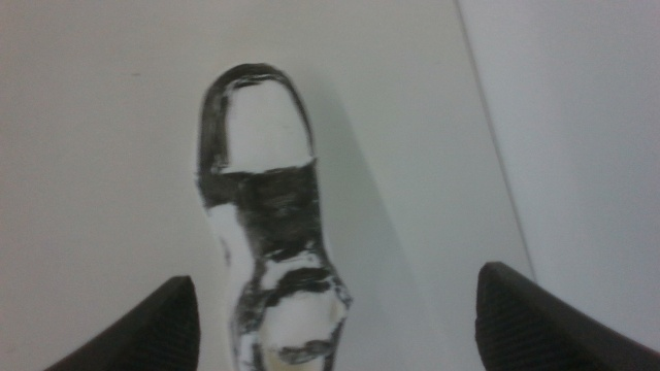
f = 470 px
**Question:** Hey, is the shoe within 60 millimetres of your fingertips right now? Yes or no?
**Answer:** no

